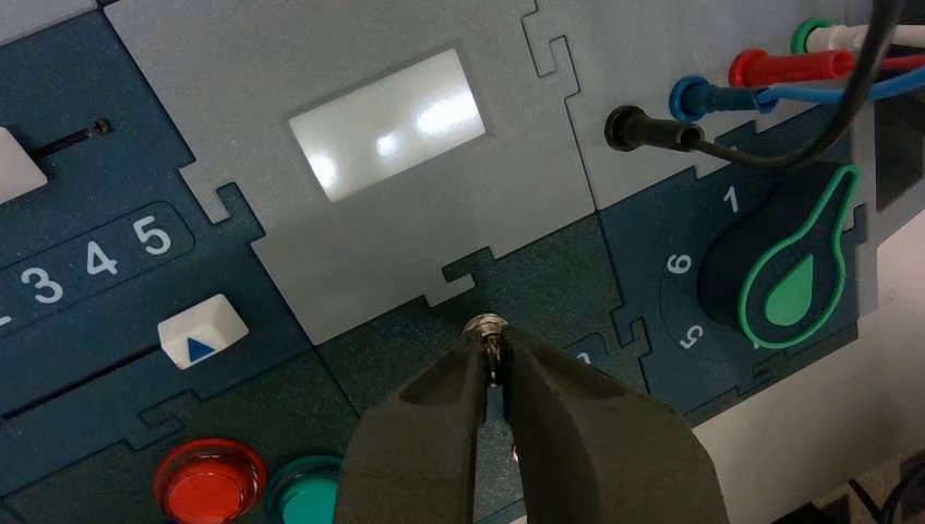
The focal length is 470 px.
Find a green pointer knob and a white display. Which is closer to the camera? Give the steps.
Green pointer knob: at (792, 280), depth: about 15.6 cm
White display: at (386, 110), depth: about 12.8 cm
Compare the depths: 12.8 < 15.6
Closer to the camera: white display
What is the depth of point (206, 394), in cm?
14.2
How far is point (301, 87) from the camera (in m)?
0.12
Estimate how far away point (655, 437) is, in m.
0.07
